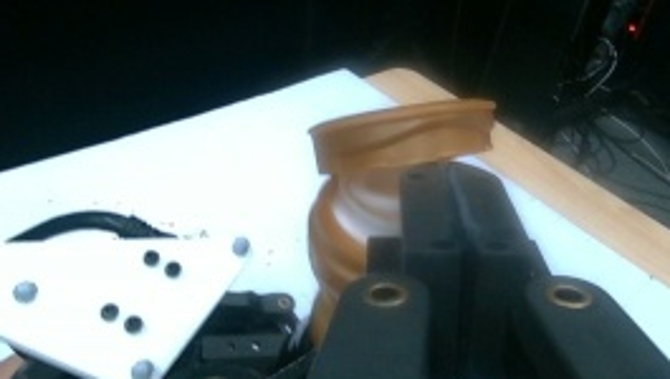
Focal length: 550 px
Depth-wise, of the point at (x=195, y=39) and the point at (x=8, y=21), the nearer is the point at (x=8, y=21).
From the look of it, the point at (x=206, y=120) is 548mm from the camera.
For the point at (x=633, y=193) versus the point at (x=221, y=357), the deeper object is the point at (x=633, y=193).
